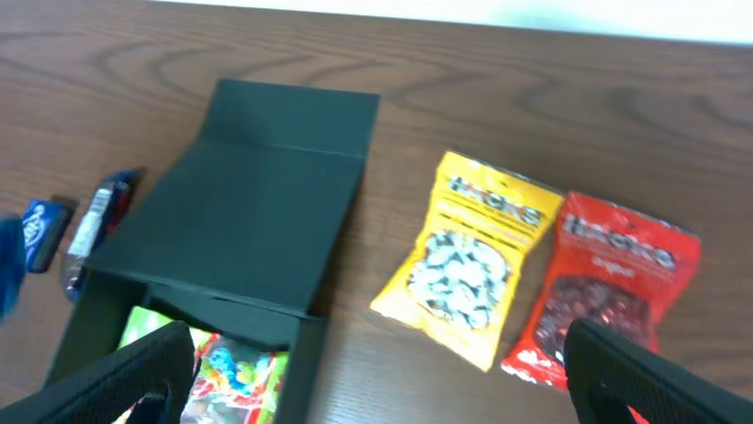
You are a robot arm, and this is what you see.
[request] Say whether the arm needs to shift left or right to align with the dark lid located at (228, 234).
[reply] My answer: left.
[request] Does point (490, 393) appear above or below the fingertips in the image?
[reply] In the image, point (490, 393) is below the fingertips.
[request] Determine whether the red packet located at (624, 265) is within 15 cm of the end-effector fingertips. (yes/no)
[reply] no
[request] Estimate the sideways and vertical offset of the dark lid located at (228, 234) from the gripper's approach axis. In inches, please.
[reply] The sideways and vertical offset from the gripper's axis to the dark lid located at (228, 234) is 5.1 in left and 3.5 in down.
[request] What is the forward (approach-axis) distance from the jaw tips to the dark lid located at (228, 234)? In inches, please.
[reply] 8.9 in from the fingertips.
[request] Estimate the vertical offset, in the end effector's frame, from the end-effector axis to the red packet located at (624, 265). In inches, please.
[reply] For the arm to point straight at the red packet located at (624, 265), its up/down shift in the end effector's frame is 3.9 in down.
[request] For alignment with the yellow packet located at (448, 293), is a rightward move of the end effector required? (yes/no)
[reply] yes
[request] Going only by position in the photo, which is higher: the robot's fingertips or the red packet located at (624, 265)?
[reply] The red packet located at (624, 265) is higher in the photo.
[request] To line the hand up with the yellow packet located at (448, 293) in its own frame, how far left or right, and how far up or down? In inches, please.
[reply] The gripper should go 2.5 in right and 5.2 in down.
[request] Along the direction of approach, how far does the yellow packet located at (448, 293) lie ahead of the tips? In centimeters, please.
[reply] 19.8 cm more.
